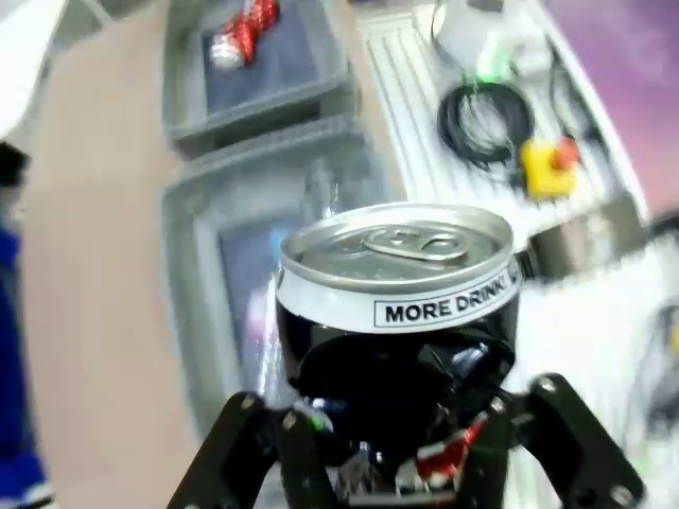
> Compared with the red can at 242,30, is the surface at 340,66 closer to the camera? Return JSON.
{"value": true}
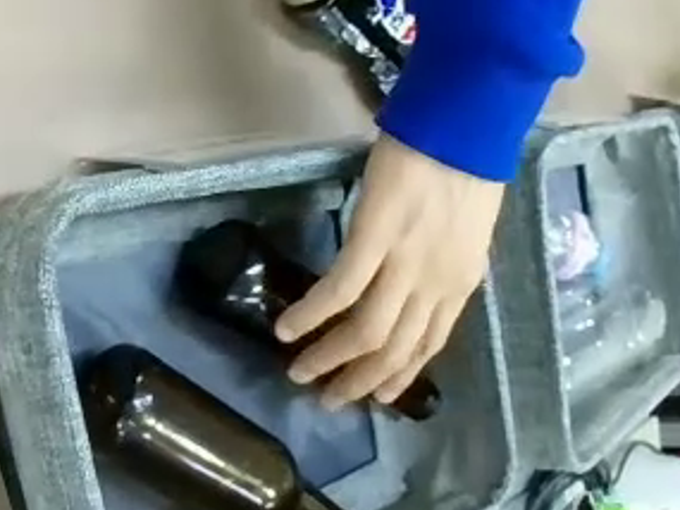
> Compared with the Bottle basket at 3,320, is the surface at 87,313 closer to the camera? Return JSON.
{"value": false}
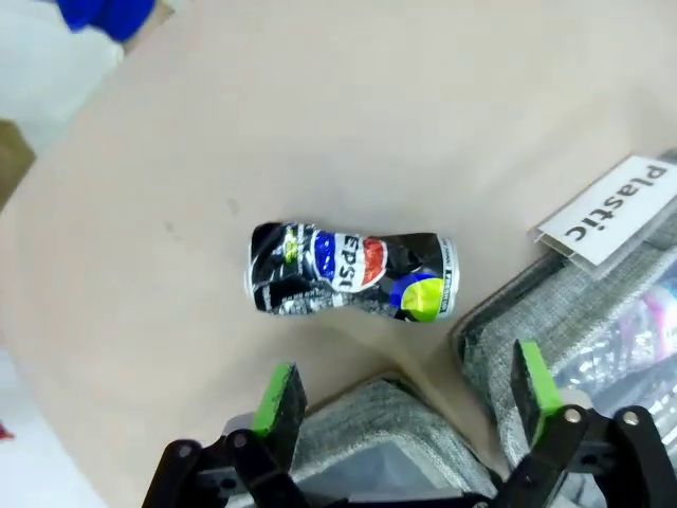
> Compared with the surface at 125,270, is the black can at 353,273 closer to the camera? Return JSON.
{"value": true}
